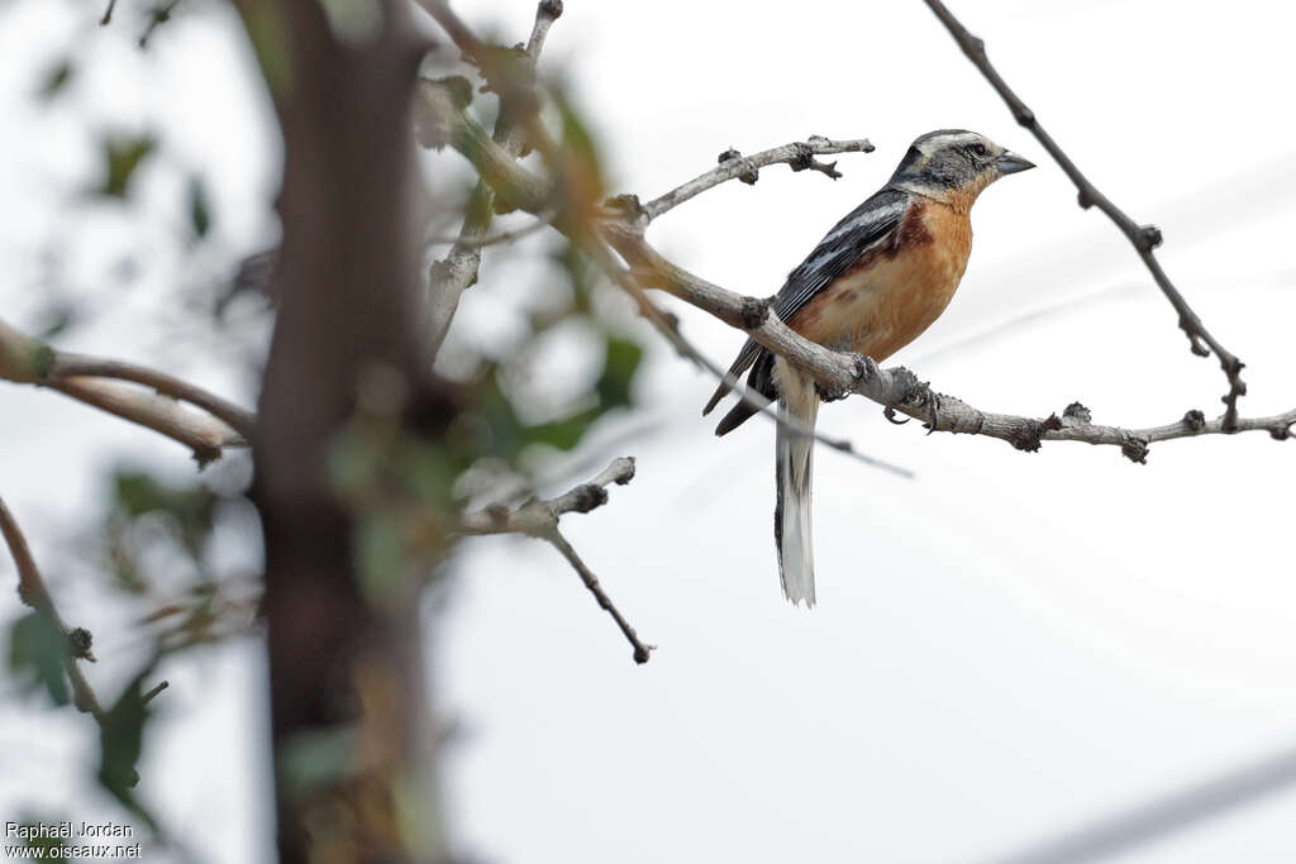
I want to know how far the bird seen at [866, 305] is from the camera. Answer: Around 922 mm
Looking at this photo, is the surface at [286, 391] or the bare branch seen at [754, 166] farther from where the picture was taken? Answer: The bare branch seen at [754, 166]
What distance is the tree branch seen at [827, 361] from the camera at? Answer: Around 719 mm
